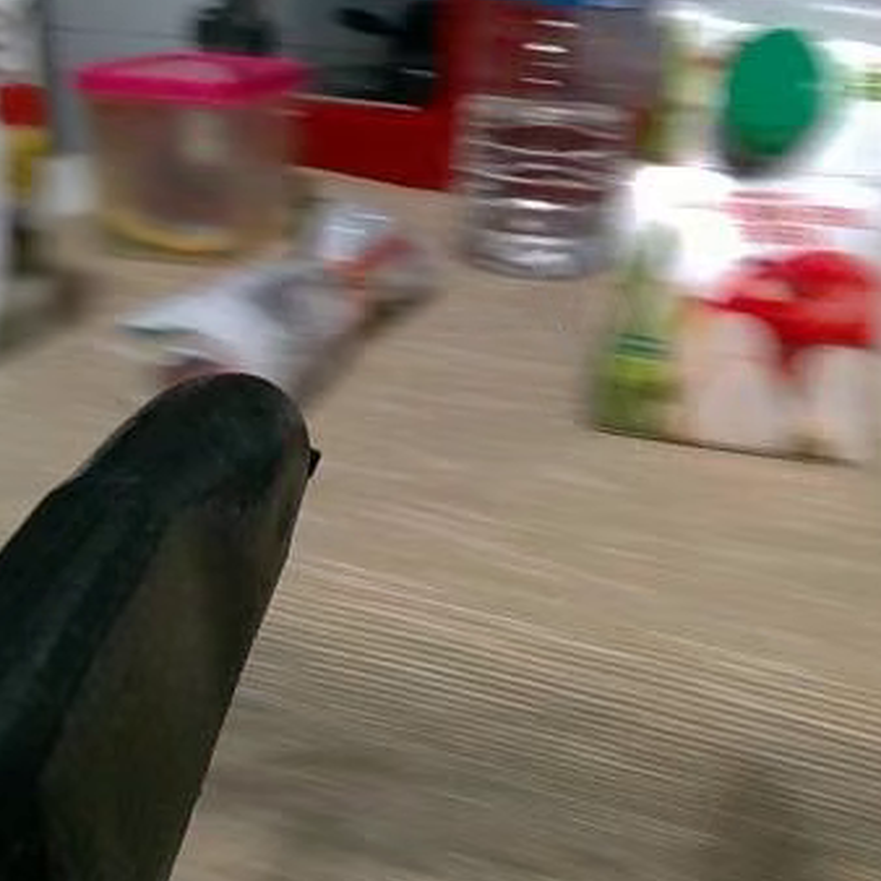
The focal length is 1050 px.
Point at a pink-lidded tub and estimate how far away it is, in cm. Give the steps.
Position in the image: (194, 129)
Endpoints: (95, 153), (290, 153)
Apparent span = 290 - 95 = 195 px
True span ~ 7.2 cm
Distance = focal length * true span / apparent span = 1050 * 7.2 / 195 = 38.8 cm
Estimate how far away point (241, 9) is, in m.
0.572
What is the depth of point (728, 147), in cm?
25.2
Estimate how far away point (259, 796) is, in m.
0.201
